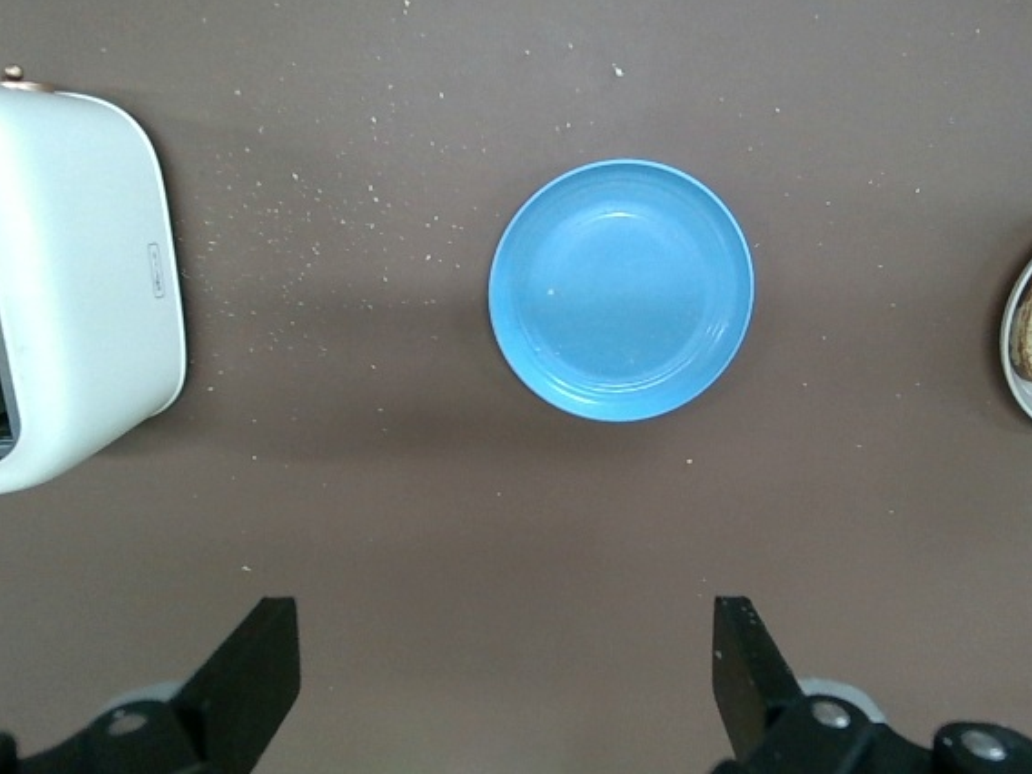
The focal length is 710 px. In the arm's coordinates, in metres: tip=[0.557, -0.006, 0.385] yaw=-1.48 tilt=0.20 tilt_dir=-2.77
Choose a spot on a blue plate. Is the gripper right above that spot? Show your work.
Blue plate: pixel (622, 273)
Going straight down, the gripper lands at: (510, 290)
Gap right in the picture: about 0.085 m
Gap up in the picture: about 0.009 m
Picture right, in the arm's axes = (cos(yaw), sin(yaw)) = (cos(-1.48), sin(-1.48)) = (0.091, -0.996)
Picture up, in the arm's axes = (-sin(yaw), cos(yaw)) = (0.996, 0.091)
Move = gap right * picture right + gap up * picture up = 0.085 * (0.091, -0.996) + 0.009 * (0.996, 0.091) = (0.017, -0.084) m
New position = tip + move = (0.557, -0.006) + (0.017, -0.084) = (0.574, -0.090) m
Length of the move = sqrt(0.017^2 + (-0.084)^2) = 0.086 m
Lined up (within 0.02 m)? 0.086 >= 0.02, so no
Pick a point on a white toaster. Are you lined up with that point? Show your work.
White toaster: pixel (77, 355)
Going straight down, the gripper lands at: (510, 290)
Gap right in the picture: about -0.242 m
Gap up in the picture: about -0.002 m
Picture right, in the arm's axes = (cos(yaw), sin(yaw)) = (cos(-1.48), sin(-1.48)) = (0.091, -0.996)
Picture up, in the arm's axes = (-sin(yaw), cos(yaw)) = (0.996, 0.091)
Move = gap right * picture right + gap up * picture up = -0.242 * (0.091, -0.996) + (-0.002) * (0.996, 0.091) = (-0.024, 0.241) m
New position = tip + move = (0.557, -0.006) + (-0.024, 0.241) = (0.533, 0.235) m
Length of the move = sqrt((-0.024)^2 + 0.241^2) = 0.242 m
Lined up (within 0.02 m)? 0.242 >= 0.02, so no
